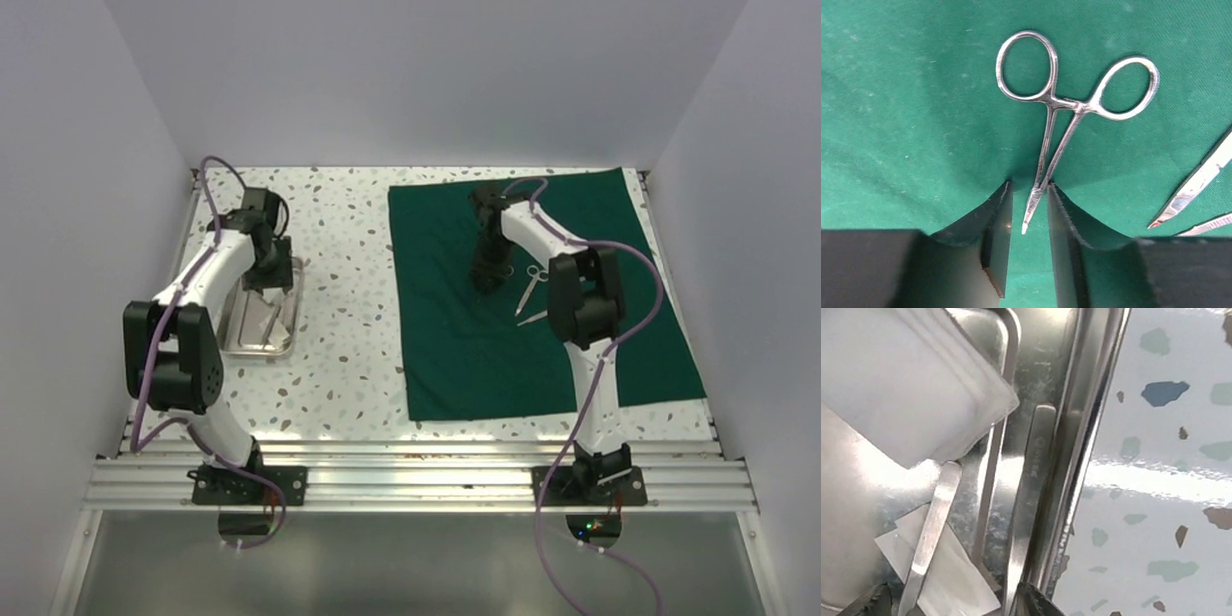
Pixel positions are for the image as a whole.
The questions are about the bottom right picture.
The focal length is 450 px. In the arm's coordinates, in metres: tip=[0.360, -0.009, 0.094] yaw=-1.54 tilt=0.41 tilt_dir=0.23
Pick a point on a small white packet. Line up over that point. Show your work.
Small white packet: at (949, 581)
Spot straight below the gripper: (974, 496)
Offset right in the picture ≈ -0.013 m
Offset up in the picture ≈ -0.048 m
Picture right, in the arm's axes = (cos(yaw), sin(yaw)) = (cos(-1.54), sin(-1.54)) = (0.031, -1.000)
Picture up, in the arm's axes = (-sin(yaw), cos(yaw)) = (1.000, 0.031)
Move = offset right × picture right + offset up × picture up = -0.013 × (0.031, -1.000) + (-0.048) × (1.000, 0.031) = (-0.048, 0.012) m
Goal = tip + move = (0.360, -0.009) + (-0.048, 0.012) = (0.312, 0.003) m
Length of the move = √((-0.048)² + 0.012²) = 0.049 m
Lined up to begin with (within 0.02 m)? 0.049 ≥ 0.02, so no
